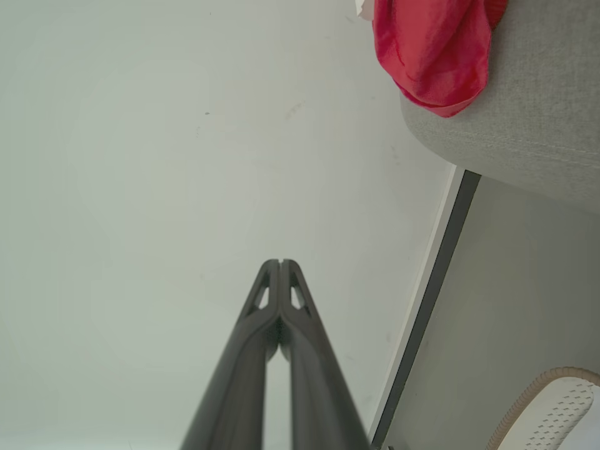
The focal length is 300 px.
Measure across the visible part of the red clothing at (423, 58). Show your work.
Real span ≈ 8.1 cm
Edges: (378, 58), (487, 58)
Span in pixels = 487 - 378 = 109 px
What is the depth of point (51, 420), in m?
0.87
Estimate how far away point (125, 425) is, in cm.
90.1
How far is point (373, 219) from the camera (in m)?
0.69
